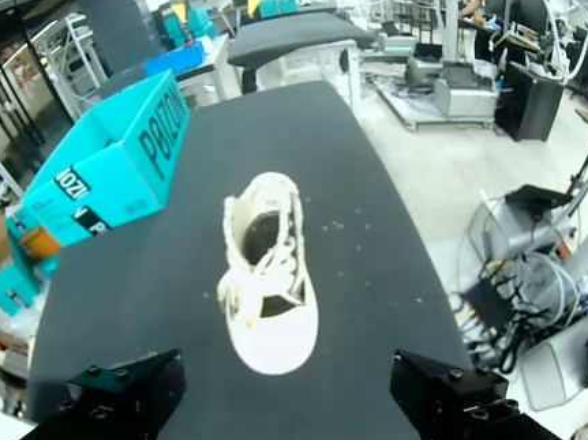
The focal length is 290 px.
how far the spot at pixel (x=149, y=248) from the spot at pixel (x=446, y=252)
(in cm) 107.6 cm
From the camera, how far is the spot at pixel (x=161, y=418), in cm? 7.4 cm
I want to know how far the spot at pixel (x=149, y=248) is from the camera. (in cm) 42.8 cm
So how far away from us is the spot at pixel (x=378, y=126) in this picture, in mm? 1869 mm
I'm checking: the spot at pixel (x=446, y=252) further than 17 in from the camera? yes
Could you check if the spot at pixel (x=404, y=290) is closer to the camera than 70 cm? yes
